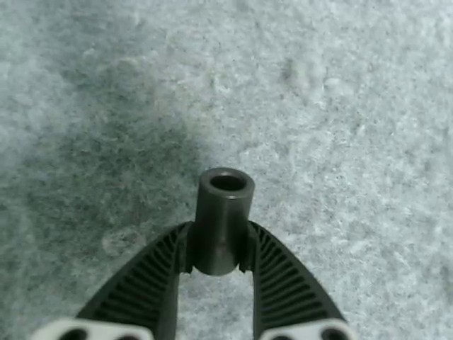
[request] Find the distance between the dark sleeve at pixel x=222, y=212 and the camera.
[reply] 10.7 cm
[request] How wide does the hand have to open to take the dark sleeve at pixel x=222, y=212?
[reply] 1.9 cm
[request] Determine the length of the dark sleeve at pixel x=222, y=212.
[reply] 4.0 cm
